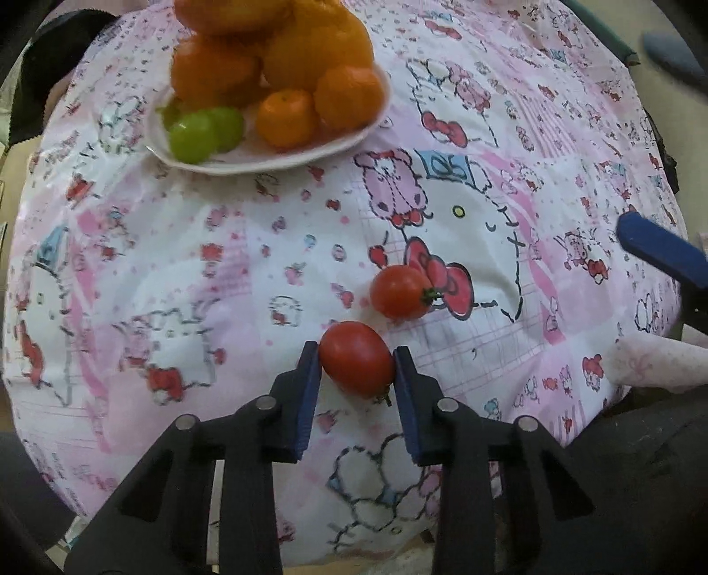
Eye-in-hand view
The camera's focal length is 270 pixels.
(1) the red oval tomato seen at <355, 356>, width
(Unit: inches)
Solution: 1.4 in.
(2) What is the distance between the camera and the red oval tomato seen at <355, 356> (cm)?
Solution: 10.8 cm.
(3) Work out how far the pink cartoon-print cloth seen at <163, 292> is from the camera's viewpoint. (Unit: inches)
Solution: 5.1 in.
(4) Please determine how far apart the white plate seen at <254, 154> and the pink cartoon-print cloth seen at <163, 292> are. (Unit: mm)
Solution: 107 mm.
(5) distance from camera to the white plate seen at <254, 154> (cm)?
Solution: 16.2 cm.
